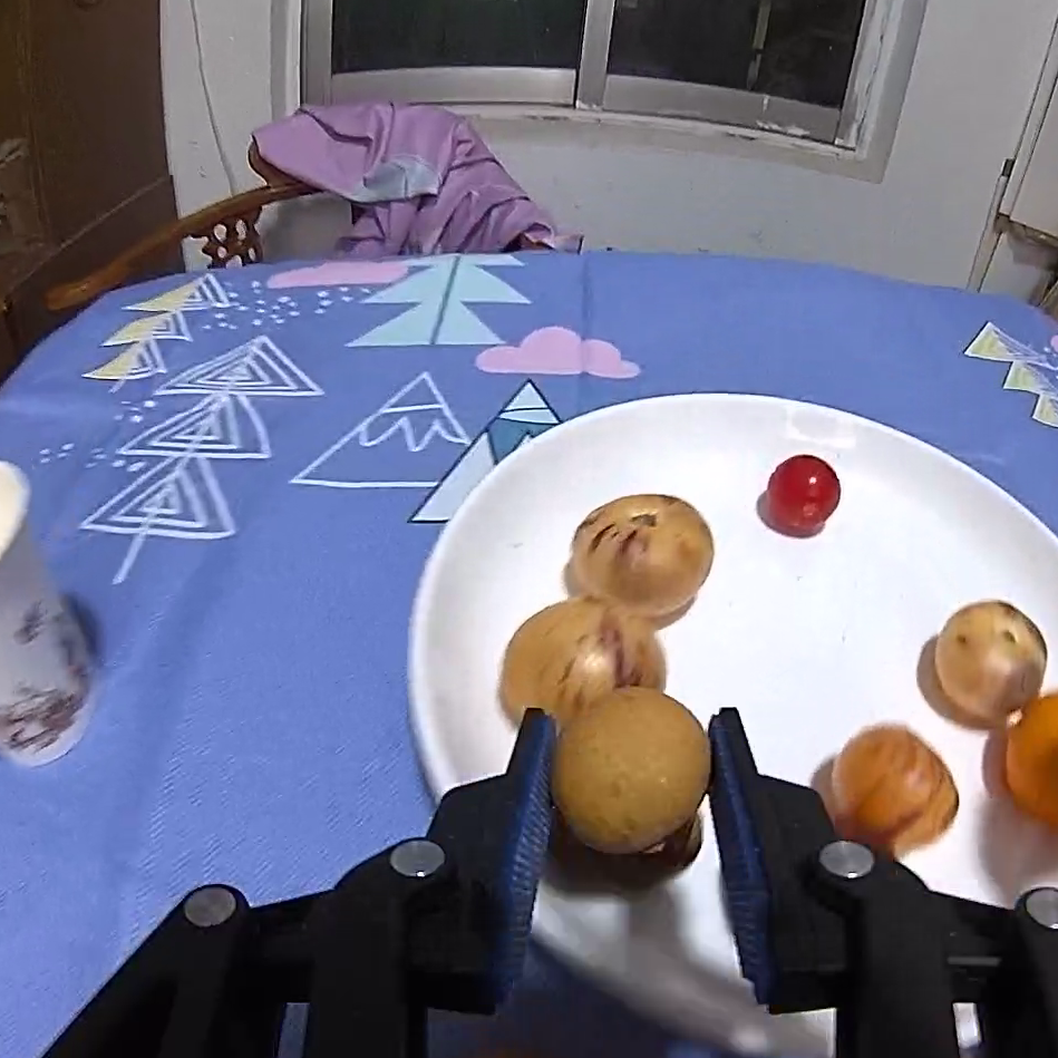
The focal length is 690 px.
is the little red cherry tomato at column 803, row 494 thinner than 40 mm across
yes
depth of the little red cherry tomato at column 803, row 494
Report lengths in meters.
about 0.26 m
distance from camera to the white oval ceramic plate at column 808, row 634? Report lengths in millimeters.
about 240 mm
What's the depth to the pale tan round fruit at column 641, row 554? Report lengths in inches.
about 8 in
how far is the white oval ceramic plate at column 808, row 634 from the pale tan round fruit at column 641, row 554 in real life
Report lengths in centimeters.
about 7 cm
